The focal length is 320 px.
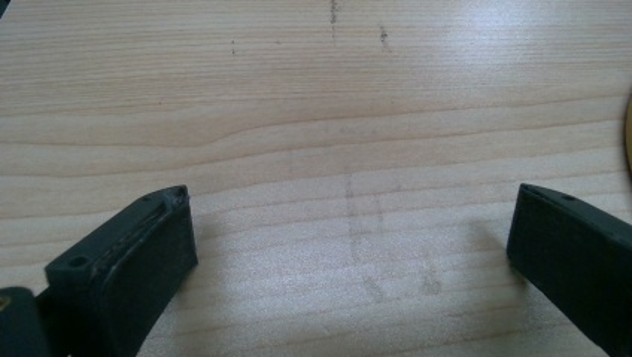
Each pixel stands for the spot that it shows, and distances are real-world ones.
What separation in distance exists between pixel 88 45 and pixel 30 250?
9.7cm

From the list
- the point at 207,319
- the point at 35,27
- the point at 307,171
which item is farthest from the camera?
the point at 35,27

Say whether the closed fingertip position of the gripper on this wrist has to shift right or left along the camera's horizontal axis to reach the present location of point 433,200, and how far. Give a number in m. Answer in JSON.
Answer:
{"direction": "right", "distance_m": 0.033}

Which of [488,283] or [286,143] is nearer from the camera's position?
[488,283]

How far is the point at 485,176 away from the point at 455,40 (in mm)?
71

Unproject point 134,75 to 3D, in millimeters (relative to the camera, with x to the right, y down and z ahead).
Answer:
(-81, -47, 144)

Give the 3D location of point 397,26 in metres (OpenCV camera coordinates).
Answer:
(0.039, -0.074, 0.156)

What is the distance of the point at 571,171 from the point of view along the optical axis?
0.123m

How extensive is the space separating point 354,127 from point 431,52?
2.21 inches

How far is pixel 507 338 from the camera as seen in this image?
96mm

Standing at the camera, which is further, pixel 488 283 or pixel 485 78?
pixel 485 78

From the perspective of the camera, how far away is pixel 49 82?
141 millimetres

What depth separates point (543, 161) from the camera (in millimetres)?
125

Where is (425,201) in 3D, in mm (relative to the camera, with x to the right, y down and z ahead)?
(40, 8, 118)

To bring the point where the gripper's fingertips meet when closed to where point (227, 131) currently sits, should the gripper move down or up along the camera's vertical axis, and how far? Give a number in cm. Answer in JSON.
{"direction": "up", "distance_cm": 2.7}

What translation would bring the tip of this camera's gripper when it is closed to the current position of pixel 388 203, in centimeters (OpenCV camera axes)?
(1.7, 0.1, 0.4)

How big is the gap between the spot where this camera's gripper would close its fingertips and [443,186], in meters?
0.039

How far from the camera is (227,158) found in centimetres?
12.6

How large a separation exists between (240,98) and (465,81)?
99 mm

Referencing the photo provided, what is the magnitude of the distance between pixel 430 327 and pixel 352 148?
0.068 metres

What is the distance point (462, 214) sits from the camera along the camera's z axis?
4.56 inches

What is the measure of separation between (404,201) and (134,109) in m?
0.117

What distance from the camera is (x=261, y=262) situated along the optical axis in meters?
0.109

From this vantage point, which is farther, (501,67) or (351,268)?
(501,67)

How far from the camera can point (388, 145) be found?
0.128 m

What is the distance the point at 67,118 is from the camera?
134mm

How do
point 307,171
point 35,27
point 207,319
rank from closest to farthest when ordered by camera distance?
point 207,319 < point 307,171 < point 35,27
